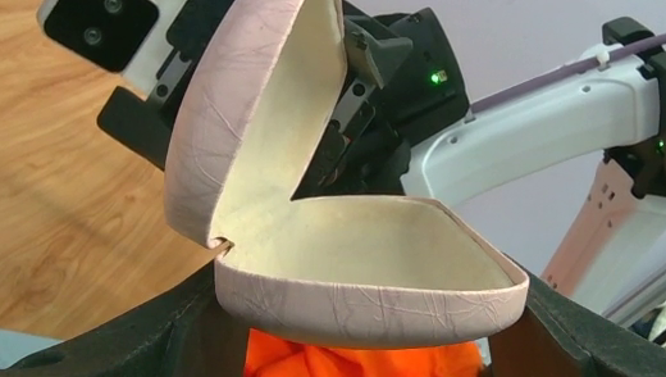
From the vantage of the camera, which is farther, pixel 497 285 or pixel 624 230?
pixel 624 230

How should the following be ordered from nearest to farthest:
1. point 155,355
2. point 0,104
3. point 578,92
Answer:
point 155,355, point 578,92, point 0,104

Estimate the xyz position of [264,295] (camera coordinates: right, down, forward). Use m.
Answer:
(-0.011, 0.017, 0.088)

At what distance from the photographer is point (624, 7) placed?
2.225ft

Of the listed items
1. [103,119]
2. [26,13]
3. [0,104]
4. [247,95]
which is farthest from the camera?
[26,13]

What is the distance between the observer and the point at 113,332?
0.290ft

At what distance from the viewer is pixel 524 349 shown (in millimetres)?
103

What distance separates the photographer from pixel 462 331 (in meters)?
0.088

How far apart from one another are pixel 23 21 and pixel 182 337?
26.07 inches

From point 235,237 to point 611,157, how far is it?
39.7 cm

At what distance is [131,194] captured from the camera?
0.534 m

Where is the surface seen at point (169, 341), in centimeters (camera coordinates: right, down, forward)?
(-2.4, 2.3, 8.5)

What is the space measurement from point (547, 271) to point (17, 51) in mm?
566

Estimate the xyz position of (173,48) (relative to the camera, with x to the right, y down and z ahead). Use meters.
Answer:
(-0.076, -0.067, 0.272)

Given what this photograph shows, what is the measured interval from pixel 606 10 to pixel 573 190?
0.264 meters

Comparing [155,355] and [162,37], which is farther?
[162,37]

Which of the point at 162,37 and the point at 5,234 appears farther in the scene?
the point at 5,234

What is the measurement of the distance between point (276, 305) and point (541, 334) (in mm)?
45

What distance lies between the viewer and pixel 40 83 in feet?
1.866

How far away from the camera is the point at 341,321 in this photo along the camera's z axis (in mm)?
86

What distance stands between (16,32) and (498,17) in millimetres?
565

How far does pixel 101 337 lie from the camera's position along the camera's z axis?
0.285ft

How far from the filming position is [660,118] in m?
0.352
